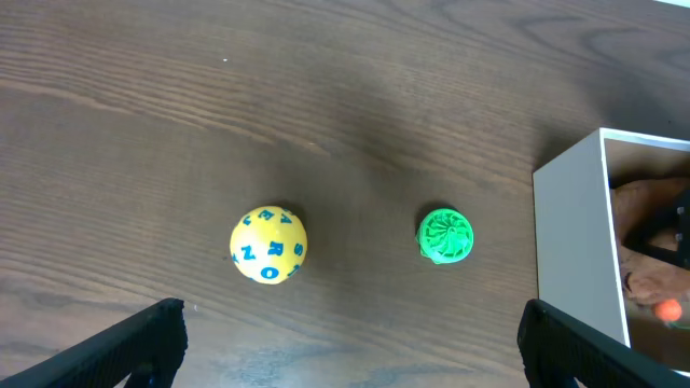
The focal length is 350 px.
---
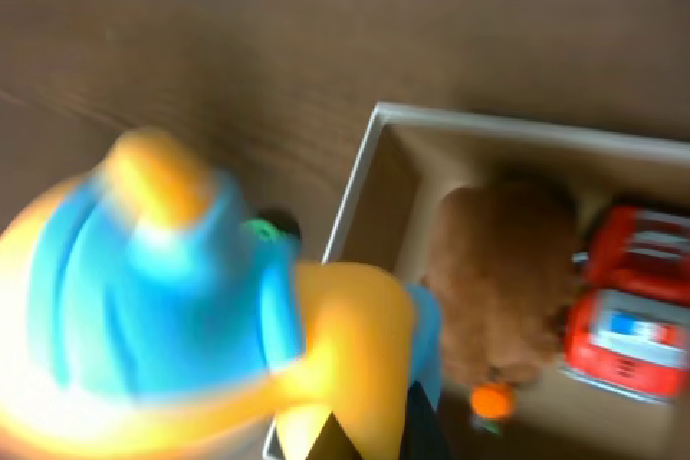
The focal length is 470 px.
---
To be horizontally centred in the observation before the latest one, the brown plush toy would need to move left.
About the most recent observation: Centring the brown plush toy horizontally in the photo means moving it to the left.
